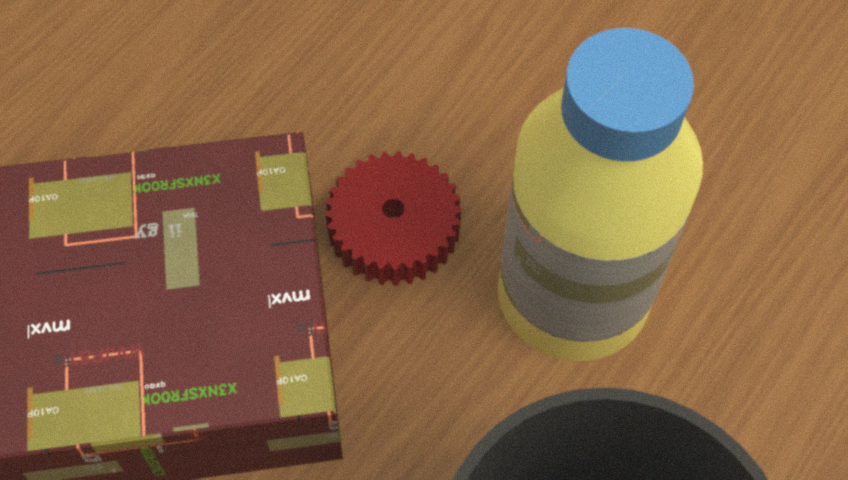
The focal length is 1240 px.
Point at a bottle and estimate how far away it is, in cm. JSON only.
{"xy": [599, 196], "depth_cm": 30.6}
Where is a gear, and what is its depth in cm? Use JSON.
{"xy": [384, 235], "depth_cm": 38.9}
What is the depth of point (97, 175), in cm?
36.6
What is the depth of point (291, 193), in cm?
36.4
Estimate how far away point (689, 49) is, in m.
0.439
